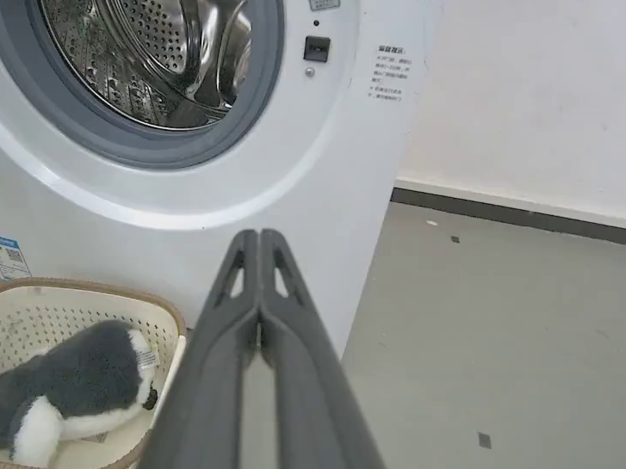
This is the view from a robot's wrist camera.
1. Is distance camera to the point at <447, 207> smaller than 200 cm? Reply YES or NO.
YES
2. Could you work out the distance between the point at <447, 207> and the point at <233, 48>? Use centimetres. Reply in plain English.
The actual distance between the point at <447, 207> and the point at <233, 48> is close to 61.2 cm.
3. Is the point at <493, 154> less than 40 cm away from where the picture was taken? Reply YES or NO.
NO
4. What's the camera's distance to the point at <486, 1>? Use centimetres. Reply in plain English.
The distance from the camera to the point at <486, 1> is 78.8 cm.
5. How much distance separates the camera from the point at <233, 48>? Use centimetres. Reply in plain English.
Looking through the camera, the point at <233, 48> is about 76.8 cm away.
